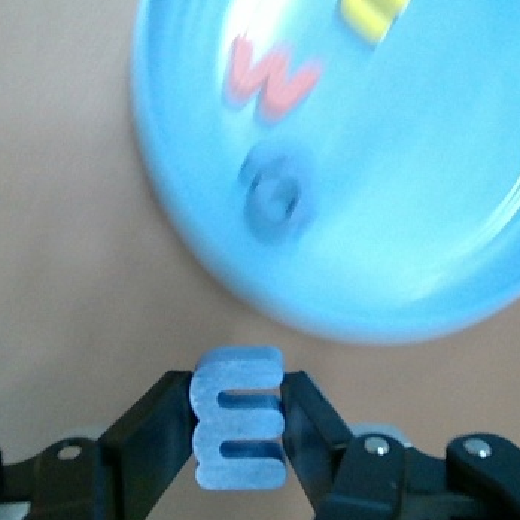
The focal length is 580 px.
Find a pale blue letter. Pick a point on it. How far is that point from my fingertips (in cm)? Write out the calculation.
Where the fingertips would meet: at (237, 392), depth ≈ 16.4 cm
Pale blue letter: at (239, 420), depth ≈ 14.3 cm
Ahead = object depth - fingertip depth = 14.3 - 16.4 = -2.1 cm
Right of the fingertips ≈ 0.2 cm
Down from the fingertips ≈ -0.1 cm
Distance = sqrt(ahead^2 + right^2 + down^2) = sqrt((-2.1)^2 + 0.2^2 + (-0.1)^2) = 2.1 cm
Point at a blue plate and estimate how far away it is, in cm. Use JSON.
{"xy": [392, 76], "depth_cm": 23.0}
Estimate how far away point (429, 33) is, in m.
0.23
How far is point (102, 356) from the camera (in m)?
0.21
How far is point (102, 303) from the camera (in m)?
0.21
